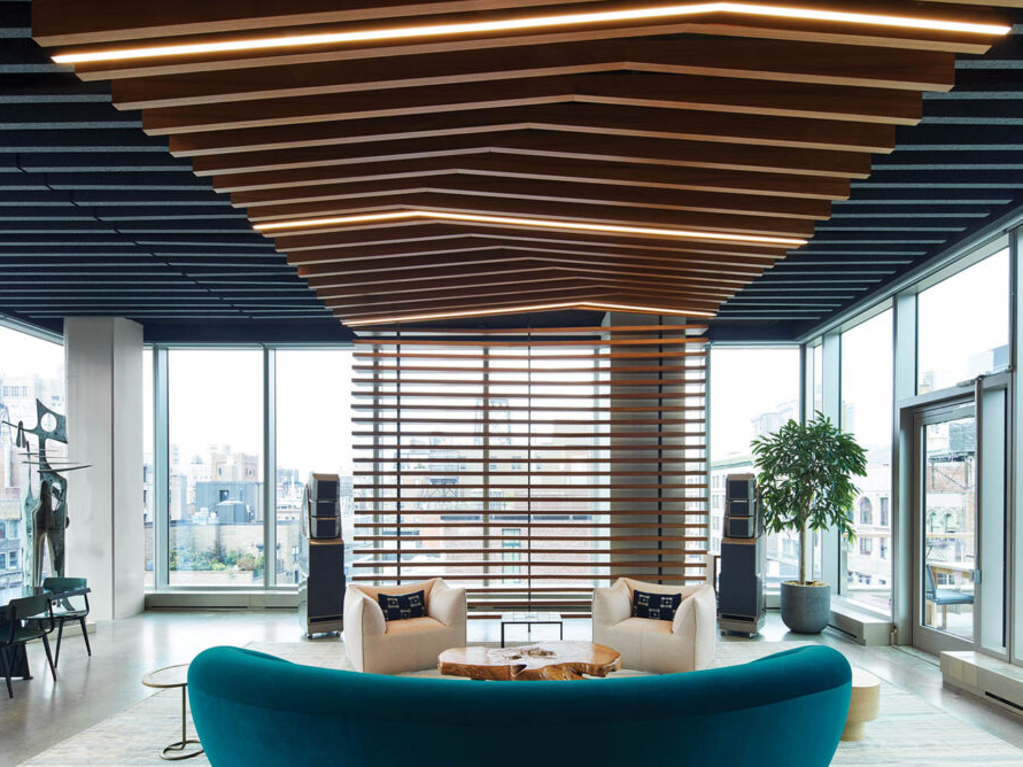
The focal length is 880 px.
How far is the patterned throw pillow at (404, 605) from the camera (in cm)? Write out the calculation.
Endpoints: (379, 606), (426, 602)
Real size: about 38.7 cm
Size in pixels = sqrt((426 - 379)^2 + (606 - 602)^2) = 47 px
Distance from the camera = focal length * real size / size in pixels = 880 * 38.7 / 47 = 724.6 cm
